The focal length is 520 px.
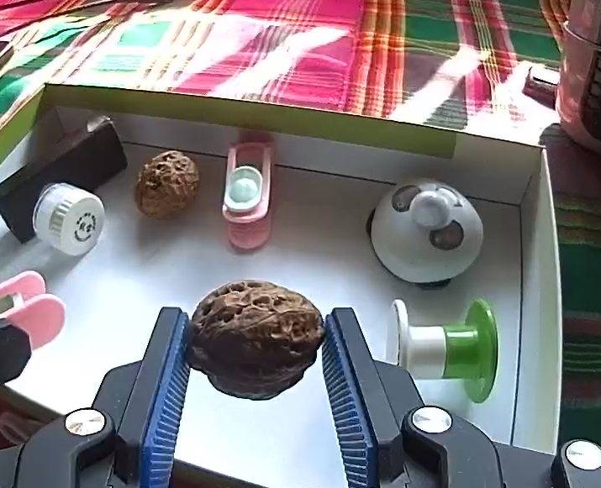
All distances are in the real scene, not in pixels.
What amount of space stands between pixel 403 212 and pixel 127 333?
0.368 feet

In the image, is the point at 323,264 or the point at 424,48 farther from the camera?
the point at 424,48

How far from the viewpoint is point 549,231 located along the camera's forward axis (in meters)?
0.166

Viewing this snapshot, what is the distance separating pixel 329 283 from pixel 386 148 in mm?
62

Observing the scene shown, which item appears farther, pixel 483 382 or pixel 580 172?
pixel 580 172

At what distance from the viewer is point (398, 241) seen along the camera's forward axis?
0.626 feet

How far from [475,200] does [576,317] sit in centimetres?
6.8

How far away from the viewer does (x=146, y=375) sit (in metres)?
0.091

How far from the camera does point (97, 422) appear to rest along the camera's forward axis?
0.255 ft

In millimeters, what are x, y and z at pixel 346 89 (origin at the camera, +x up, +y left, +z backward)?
(84, -26, -274)

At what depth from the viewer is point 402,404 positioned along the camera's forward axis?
0.292 feet

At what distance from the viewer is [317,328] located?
0.374 feet

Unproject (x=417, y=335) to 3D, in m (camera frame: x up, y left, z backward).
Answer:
(-0.028, -0.035, -0.152)

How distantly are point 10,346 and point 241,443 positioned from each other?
0.078m

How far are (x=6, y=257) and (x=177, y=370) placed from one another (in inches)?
5.76

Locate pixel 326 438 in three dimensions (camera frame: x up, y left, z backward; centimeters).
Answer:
(-6.3, -0.9, -15.8)

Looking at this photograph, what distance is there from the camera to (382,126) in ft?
0.667

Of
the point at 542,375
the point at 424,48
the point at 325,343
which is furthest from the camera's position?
the point at 424,48

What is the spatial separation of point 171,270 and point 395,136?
10.5 cm

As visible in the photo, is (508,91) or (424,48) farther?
(424,48)

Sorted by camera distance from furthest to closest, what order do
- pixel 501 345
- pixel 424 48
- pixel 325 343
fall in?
pixel 424 48 → pixel 501 345 → pixel 325 343

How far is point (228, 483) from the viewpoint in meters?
0.122

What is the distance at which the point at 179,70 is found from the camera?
0.288 metres
